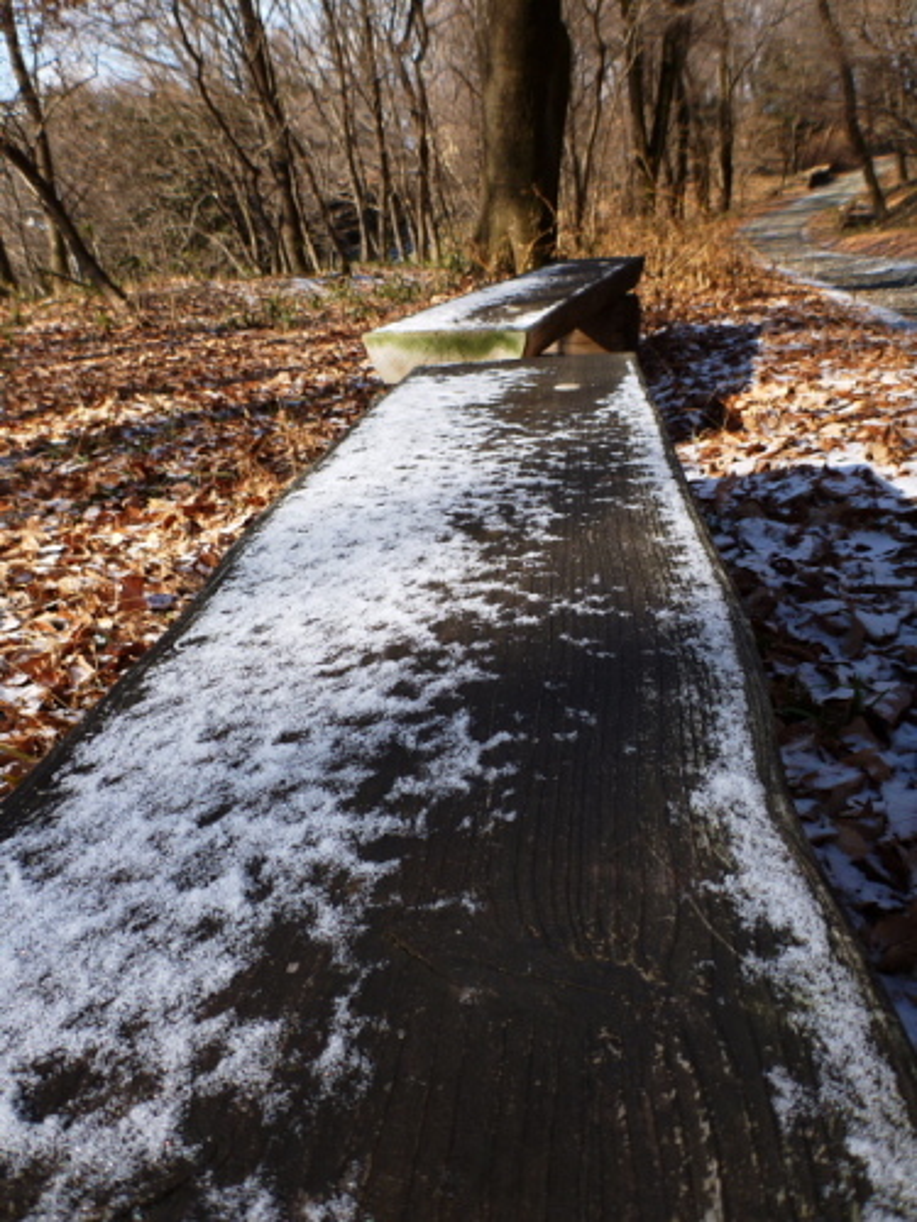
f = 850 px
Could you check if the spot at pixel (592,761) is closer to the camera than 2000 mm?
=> yes
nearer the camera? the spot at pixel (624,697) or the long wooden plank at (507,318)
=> Between the spot at pixel (624,697) and the long wooden plank at (507,318), the lens is nearest to the spot at pixel (624,697).
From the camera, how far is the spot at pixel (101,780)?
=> The estimated depth of the spot at pixel (101,780) from the camera is 981 mm.
